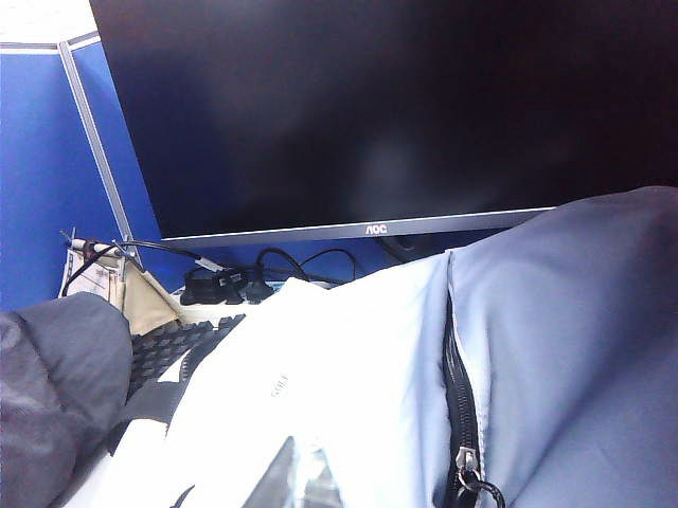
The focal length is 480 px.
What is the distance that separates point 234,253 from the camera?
74.6cm

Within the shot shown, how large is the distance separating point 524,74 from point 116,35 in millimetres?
447

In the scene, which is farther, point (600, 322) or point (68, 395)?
point (68, 395)

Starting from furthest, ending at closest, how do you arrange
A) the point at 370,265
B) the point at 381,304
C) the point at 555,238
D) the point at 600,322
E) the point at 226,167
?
the point at 370,265 > the point at 226,167 > the point at 381,304 > the point at 555,238 > the point at 600,322

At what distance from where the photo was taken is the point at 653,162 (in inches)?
16.11

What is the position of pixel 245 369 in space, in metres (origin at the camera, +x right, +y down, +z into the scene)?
(-0.079, 0.093, 0.382)

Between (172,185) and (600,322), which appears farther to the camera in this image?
(172,185)

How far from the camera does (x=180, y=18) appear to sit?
51.3 centimetres

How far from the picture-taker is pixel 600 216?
33.3 centimetres

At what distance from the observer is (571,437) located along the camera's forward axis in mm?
233

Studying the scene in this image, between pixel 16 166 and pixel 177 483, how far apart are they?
599mm

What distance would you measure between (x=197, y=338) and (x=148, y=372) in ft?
0.244

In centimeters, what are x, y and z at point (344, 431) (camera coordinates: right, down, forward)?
(0.0, 11.3, 30.4)

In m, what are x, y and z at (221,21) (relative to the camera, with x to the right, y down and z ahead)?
(-0.126, -0.237, 0.496)

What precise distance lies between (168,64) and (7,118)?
1.051 ft

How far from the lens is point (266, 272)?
73.7 centimetres

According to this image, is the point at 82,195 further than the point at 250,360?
Yes

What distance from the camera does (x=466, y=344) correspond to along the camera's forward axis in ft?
0.970

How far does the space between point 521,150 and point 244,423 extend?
1.091 ft

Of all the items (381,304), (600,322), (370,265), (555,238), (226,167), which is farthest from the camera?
(370,265)

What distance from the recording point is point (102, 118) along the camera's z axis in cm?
79.1

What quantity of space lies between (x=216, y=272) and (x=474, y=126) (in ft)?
1.419

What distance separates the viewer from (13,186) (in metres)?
0.694
